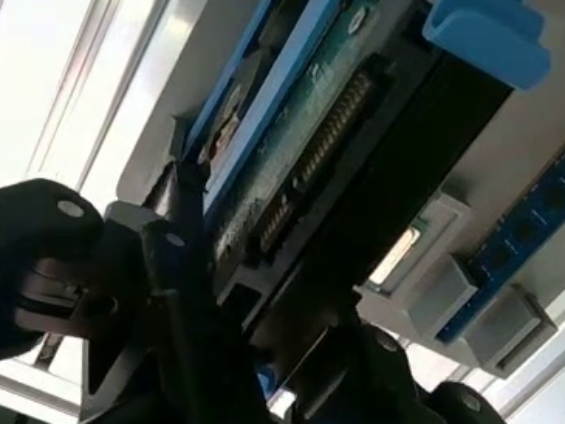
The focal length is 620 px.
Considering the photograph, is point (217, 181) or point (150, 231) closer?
point (150, 231)

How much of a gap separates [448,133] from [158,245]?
0.167 ft

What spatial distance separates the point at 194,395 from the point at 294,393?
0.167 feet

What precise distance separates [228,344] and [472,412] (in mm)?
53

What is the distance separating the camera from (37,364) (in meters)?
0.311

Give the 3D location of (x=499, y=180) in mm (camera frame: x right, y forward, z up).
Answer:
(90, 274, 13)

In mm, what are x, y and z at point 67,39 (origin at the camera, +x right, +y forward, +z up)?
(-85, 239, 68)

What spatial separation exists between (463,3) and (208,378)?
0.060 metres

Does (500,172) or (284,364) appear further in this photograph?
(500,172)

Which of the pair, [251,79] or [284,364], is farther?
[251,79]

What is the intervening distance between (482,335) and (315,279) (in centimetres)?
21.9

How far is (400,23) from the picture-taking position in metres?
0.096

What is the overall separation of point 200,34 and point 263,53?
0.070m

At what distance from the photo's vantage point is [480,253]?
28.5 cm

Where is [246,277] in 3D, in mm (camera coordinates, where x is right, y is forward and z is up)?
(-6, 108, -12)

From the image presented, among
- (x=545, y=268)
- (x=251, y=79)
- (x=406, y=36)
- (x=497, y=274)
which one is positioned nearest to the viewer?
(x=406, y=36)

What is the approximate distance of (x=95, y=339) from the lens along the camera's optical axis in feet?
0.343

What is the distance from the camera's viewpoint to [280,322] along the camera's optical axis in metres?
0.112

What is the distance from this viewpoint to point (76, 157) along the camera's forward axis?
262mm

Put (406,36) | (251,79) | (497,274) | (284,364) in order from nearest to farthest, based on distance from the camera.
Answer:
(406,36), (284,364), (251,79), (497,274)

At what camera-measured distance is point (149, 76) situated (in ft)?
0.816

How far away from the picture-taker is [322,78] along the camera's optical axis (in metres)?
0.119

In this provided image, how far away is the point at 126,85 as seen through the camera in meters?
0.250
